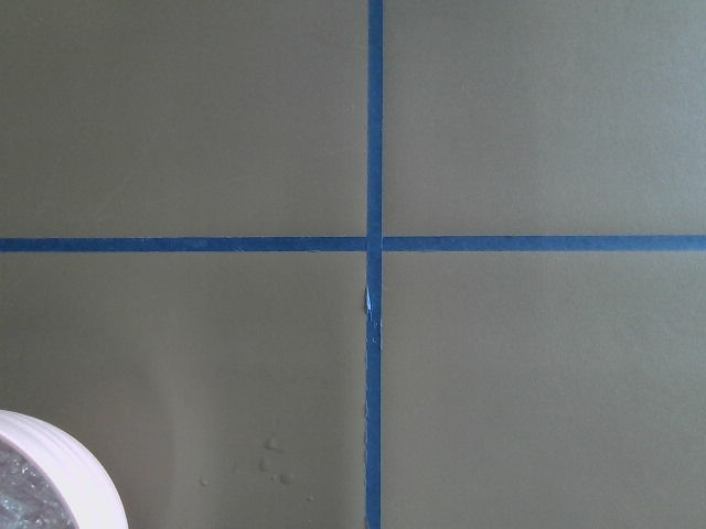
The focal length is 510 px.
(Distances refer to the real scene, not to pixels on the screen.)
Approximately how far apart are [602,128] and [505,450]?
0.22m

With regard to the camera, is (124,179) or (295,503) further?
(124,179)

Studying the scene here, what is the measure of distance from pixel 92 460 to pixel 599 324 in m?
0.32

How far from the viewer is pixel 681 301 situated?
0.33m

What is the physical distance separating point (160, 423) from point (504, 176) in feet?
0.94

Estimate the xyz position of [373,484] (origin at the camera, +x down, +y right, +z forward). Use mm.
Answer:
(146, 13, 335)

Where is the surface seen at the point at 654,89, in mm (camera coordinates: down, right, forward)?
(-114, 198, 335)

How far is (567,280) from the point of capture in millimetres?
333

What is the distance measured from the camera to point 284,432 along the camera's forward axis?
1.121 feet

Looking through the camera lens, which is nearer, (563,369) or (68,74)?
(563,369)

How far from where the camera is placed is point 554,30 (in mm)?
342

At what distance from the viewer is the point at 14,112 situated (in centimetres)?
37.0

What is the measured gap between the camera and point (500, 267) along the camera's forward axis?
1.104ft

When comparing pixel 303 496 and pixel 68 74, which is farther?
pixel 68 74

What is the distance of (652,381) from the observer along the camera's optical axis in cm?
32.5

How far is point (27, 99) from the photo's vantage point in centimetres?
37.0

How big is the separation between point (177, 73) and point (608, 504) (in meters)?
0.41

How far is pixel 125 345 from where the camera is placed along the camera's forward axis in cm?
35.4

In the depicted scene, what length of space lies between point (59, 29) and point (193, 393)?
282mm

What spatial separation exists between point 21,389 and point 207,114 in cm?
23.4

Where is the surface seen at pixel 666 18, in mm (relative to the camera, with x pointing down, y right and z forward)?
(-163, 207, 336)
